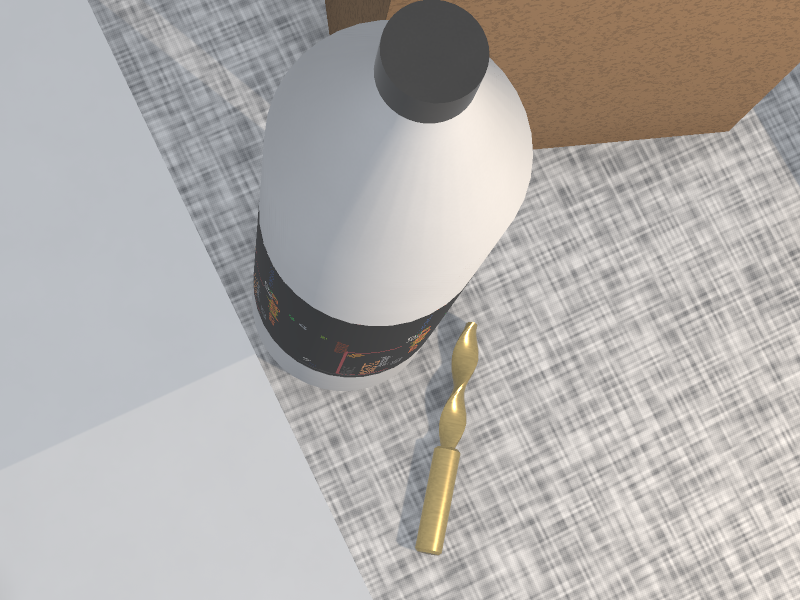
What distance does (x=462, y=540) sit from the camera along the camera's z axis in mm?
659

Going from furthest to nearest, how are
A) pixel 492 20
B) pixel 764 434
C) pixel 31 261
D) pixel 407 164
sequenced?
pixel 31 261 > pixel 764 434 > pixel 492 20 > pixel 407 164

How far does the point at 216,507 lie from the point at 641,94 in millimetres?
859

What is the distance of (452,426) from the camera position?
2.168 ft

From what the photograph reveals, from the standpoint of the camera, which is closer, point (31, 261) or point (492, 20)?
point (492, 20)

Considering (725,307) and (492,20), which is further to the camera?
(725,307)

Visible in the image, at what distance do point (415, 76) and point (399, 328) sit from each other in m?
0.169

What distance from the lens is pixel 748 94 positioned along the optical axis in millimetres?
667

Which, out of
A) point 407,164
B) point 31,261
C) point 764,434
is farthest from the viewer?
point 31,261

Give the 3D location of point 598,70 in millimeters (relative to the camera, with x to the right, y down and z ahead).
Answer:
(86, -100, 606)

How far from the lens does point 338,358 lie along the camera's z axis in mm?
586

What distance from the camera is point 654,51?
23.33 inches

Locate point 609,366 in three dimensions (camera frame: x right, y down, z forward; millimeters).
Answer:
(103, 33, 686)

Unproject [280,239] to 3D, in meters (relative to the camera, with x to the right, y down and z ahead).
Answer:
(-0.041, -0.021, 0.476)

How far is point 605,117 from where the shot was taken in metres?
0.671

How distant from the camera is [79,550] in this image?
136.8 centimetres

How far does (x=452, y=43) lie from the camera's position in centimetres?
37.7

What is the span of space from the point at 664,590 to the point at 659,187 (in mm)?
201

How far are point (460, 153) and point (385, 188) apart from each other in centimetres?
2.5

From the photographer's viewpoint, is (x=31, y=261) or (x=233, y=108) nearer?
(x=233, y=108)

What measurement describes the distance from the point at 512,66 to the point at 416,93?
22.3 centimetres

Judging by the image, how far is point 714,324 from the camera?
2.289ft
